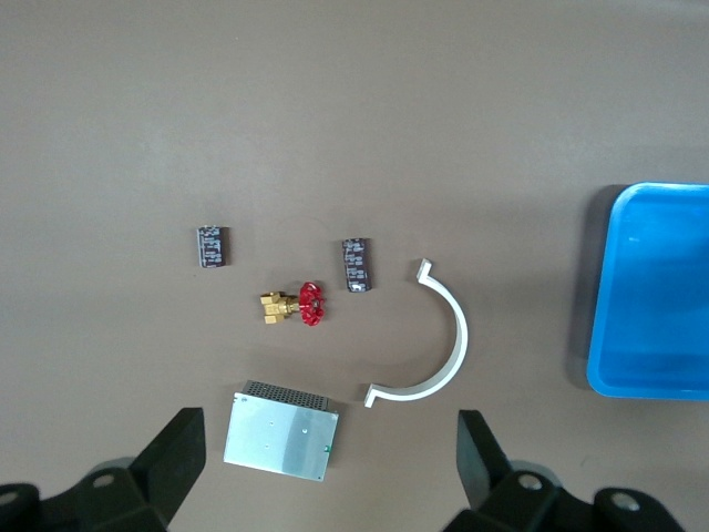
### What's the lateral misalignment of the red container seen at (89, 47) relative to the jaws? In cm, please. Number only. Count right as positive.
can't see any red container

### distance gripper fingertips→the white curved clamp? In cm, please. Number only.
38.3

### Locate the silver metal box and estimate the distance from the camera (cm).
(280, 431), 52.9 cm

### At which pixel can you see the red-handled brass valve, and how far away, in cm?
(297, 308), 51.0 cm

